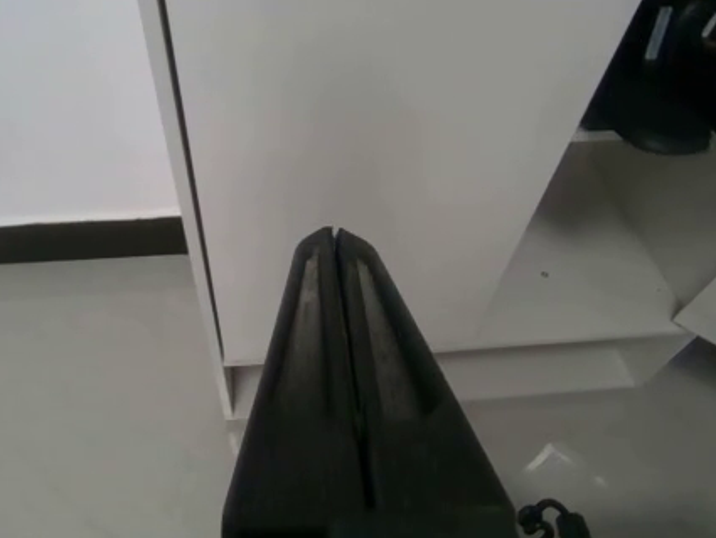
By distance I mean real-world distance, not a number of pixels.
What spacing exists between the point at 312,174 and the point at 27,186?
1.630 feet

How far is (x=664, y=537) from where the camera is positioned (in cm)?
68.2

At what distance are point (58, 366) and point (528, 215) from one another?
1.971ft

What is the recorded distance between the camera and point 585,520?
0.674 metres

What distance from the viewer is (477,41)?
0.325 meters

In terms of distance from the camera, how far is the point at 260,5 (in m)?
0.282

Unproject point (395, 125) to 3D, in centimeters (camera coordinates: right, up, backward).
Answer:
(2.2, 9.2, -35.9)

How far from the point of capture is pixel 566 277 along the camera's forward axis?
0.674m

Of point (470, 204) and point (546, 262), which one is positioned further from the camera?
point (546, 262)

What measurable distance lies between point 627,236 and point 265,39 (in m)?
0.577

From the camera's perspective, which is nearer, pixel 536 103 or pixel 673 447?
pixel 536 103

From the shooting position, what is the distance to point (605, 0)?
321 millimetres

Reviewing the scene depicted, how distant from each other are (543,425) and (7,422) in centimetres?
68.3

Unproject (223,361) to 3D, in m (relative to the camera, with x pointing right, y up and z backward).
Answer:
(-0.138, -0.094, -0.539)

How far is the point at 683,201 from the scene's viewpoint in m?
0.656

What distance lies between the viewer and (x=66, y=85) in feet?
1.905

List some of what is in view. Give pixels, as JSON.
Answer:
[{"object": "slippers", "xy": [698, 80]}]

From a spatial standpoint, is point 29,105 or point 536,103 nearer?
point 536,103
